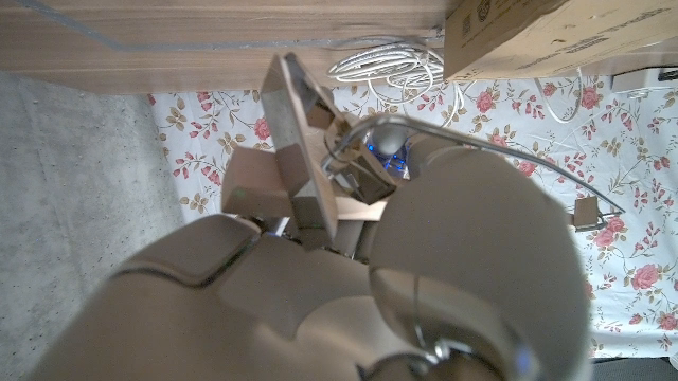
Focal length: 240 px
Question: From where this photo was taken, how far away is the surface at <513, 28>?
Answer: Approx. 18.2 cm

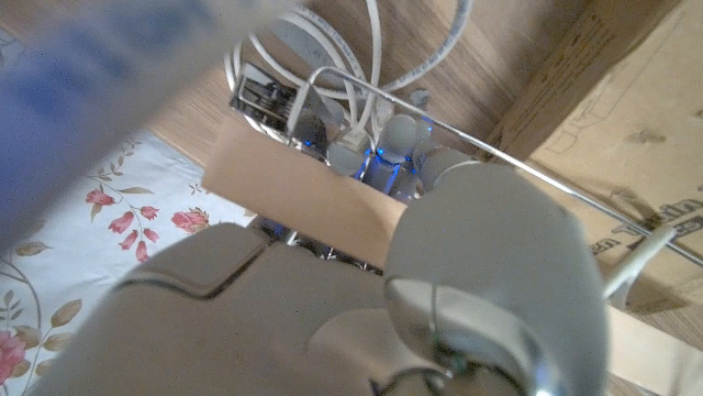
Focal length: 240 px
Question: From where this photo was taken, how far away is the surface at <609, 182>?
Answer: Approx. 11.5 cm

